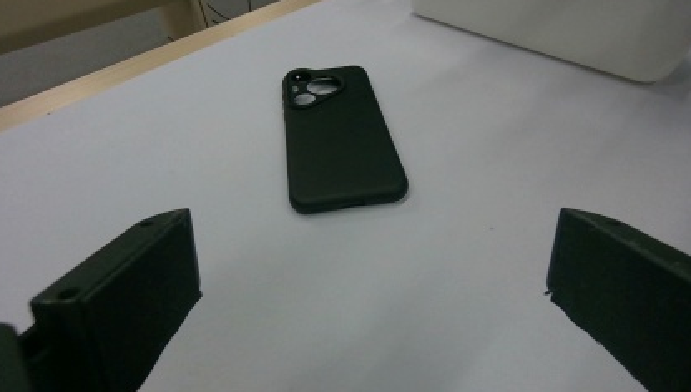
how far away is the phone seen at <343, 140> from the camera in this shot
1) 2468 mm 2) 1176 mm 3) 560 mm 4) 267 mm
4
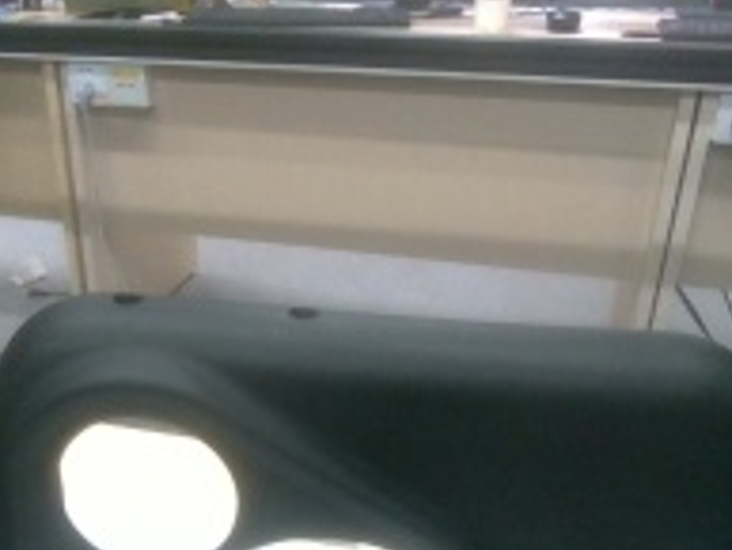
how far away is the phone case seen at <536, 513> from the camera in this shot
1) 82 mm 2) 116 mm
1
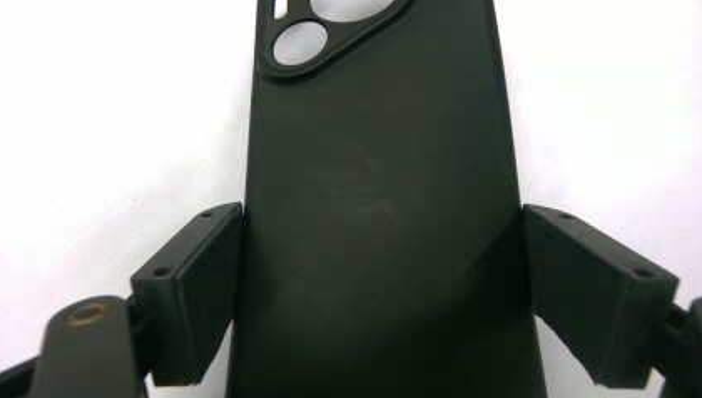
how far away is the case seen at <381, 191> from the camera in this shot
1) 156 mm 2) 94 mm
2
